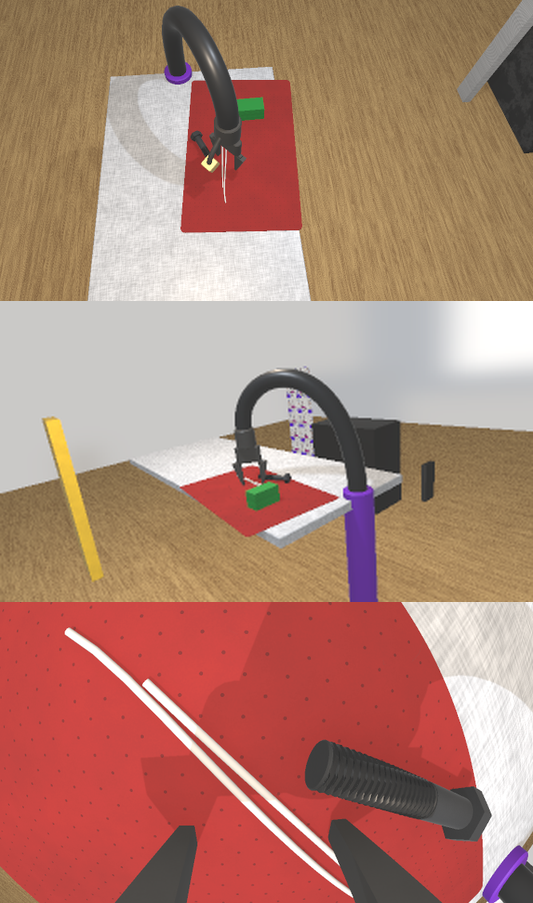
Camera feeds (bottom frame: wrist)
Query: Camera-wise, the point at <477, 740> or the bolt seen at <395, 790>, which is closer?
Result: the bolt seen at <395, 790>
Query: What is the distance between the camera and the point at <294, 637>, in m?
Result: approx. 0.088 metres
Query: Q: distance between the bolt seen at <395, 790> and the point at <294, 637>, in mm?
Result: approx. 73 millimetres
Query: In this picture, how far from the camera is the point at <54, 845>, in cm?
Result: approx. 9.9 centimetres
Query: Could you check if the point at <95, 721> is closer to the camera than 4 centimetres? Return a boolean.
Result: false
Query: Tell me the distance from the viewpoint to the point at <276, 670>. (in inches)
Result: approx. 3.6 inches
